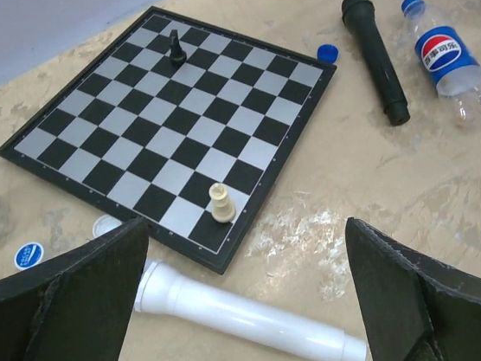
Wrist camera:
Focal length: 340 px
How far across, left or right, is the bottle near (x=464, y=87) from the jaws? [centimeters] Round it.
26 right

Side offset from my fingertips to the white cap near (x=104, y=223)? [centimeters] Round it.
16 left

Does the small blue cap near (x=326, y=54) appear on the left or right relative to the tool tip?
right

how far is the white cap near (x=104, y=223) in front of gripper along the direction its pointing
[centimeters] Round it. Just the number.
12

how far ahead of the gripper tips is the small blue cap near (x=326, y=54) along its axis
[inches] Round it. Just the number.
15

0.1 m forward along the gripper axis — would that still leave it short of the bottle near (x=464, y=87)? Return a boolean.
True

